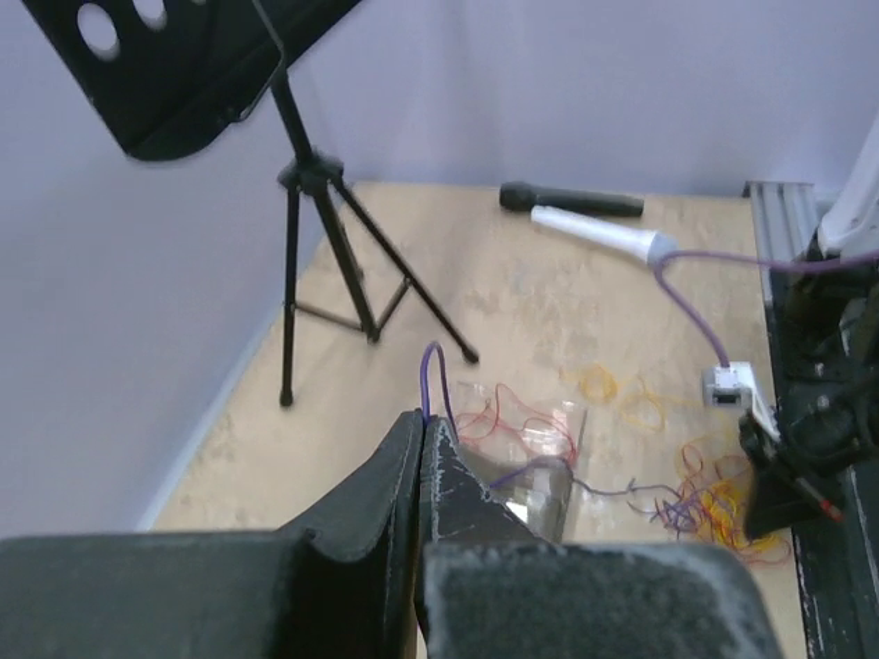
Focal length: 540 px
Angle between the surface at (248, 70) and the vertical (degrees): 67°
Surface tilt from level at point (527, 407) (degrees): 0°
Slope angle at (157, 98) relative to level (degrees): 80°
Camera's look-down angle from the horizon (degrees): 48°
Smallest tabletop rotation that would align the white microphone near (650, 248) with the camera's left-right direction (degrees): 37°
